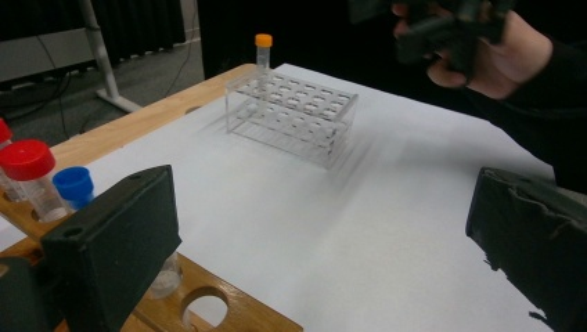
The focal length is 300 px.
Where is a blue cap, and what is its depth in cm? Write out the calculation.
Pixel: (72, 180)
Edges: (73, 166), (73, 201)
Span in pixels = 201 - 166 = 35 px
Actual span ≈ 1.8 cm
Depth = focal length × actual span / span in pixels = 300 × 1.8 / 35 = 15.4 cm
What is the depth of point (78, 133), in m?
1.441
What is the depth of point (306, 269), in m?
0.264
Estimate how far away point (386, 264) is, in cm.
27.4
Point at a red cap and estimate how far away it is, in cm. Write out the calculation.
Pixel: (26, 159)
Edges: (27, 140), (27, 180)
Span in pixels = 180 - 140 = 40 px
Actual span ≈ 2.1 cm
Depth = focal length × actual span / span in pixels = 300 × 2.1 / 40 = 15.8 cm
